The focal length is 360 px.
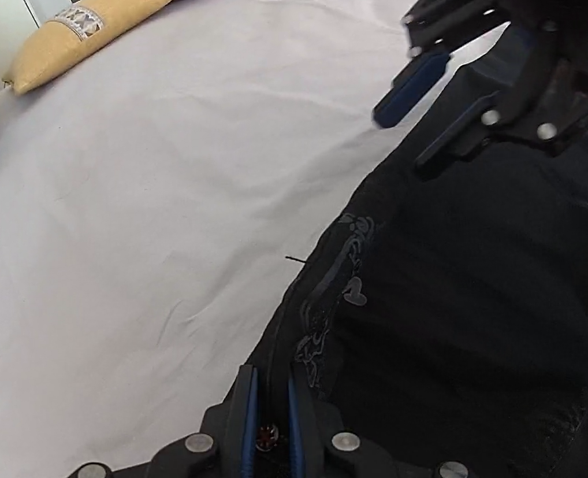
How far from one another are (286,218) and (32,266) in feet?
0.821

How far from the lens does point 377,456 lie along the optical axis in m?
0.066

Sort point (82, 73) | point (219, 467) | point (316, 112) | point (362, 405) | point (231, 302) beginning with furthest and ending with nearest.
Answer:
point (82, 73) > point (316, 112) > point (231, 302) > point (362, 405) > point (219, 467)

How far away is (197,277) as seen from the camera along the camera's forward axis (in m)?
0.240

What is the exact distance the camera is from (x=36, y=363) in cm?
21.1

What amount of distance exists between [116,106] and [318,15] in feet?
1.102

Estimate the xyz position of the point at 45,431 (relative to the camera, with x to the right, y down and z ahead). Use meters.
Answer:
(-0.177, 0.133, 0.177)

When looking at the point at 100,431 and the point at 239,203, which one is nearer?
the point at 100,431

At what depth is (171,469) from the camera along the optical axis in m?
0.060

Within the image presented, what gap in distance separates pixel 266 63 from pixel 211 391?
38.2 cm

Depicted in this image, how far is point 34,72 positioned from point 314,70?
666 mm

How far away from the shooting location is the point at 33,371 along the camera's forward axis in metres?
0.207

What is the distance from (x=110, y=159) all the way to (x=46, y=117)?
11.22 inches

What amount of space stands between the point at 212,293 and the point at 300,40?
14.95 inches

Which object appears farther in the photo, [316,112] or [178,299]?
[316,112]

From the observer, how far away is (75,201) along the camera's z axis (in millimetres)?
317

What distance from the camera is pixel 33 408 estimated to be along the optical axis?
188 mm

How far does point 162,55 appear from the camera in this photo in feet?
1.631

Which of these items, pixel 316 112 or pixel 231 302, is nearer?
pixel 231 302

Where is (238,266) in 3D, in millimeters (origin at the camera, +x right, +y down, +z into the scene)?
(-38, 19, 242)

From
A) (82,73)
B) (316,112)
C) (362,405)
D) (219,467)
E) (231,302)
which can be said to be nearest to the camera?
(219,467)

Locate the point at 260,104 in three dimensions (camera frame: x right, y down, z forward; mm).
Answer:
(-33, -143, 354)

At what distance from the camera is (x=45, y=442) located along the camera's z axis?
0.563 feet
